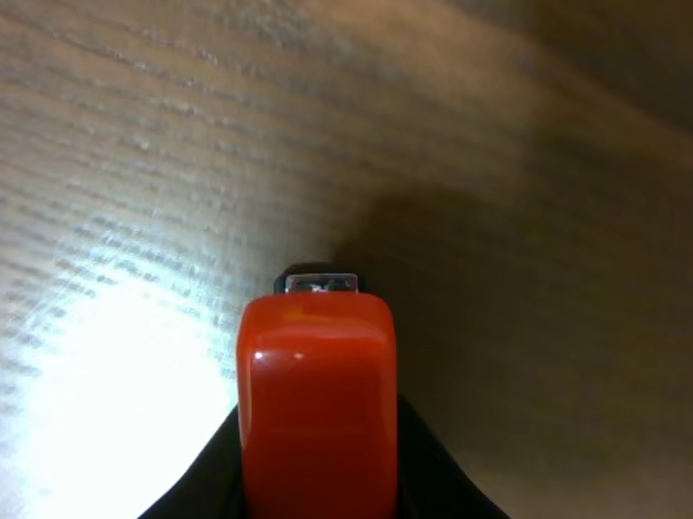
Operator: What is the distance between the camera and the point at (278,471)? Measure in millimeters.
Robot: 56 mm
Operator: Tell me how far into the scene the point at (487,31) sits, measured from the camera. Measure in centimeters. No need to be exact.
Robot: 9 cm
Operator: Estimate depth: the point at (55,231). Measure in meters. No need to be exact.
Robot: 0.09 m
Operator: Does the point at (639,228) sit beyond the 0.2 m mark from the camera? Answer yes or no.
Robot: No
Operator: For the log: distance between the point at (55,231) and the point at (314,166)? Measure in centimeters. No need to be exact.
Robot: 5 cm
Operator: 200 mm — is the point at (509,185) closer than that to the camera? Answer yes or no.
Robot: Yes
